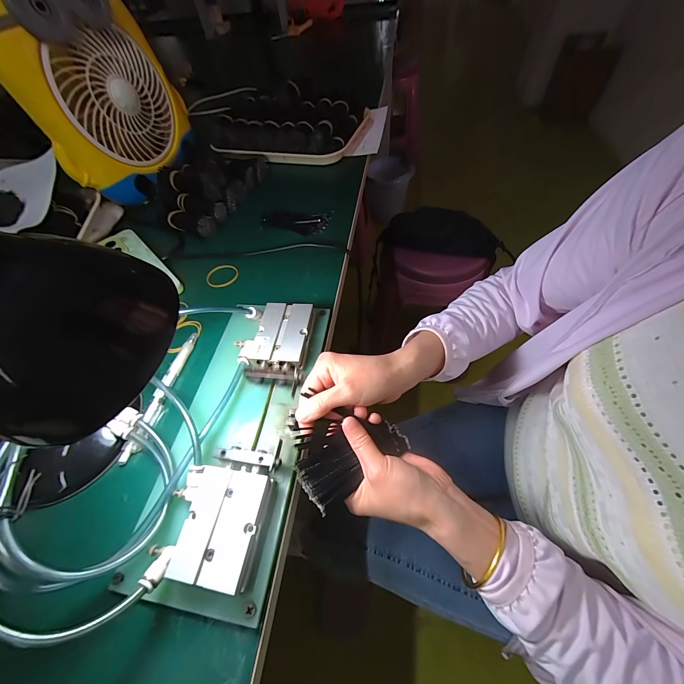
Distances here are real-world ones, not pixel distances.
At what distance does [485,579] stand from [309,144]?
0.633 metres

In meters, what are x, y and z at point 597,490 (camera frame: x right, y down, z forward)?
(0.189, 0.110, 0.219)

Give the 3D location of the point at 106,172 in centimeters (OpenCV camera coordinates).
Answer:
(-37.5, -26.9, 47.0)

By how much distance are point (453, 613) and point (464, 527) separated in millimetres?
261

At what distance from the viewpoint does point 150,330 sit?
16.8cm

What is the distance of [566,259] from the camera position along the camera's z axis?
269 millimetres

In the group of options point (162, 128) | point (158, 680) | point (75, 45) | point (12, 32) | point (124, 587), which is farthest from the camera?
point (162, 128)

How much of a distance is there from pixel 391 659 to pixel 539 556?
2.611ft

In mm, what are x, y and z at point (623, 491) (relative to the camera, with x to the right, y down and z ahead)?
(184, 98, 193)

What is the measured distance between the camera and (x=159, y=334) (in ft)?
0.559

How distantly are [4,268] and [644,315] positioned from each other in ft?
1.112

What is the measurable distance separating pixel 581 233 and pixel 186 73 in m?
1.249

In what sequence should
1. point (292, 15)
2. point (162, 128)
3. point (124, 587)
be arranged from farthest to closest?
1. point (292, 15)
2. point (162, 128)
3. point (124, 587)

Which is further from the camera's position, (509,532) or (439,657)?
(439,657)

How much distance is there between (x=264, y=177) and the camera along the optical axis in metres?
0.547

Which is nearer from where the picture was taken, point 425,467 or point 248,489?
point 248,489

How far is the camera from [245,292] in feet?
1.312

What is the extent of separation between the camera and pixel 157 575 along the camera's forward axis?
0.205 meters

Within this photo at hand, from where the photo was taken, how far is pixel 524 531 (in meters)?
0.243

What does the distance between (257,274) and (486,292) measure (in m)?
0.296

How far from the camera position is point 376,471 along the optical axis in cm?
24.2

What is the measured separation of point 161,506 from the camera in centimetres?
23.6

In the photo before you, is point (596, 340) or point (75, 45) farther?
point (75, 45)
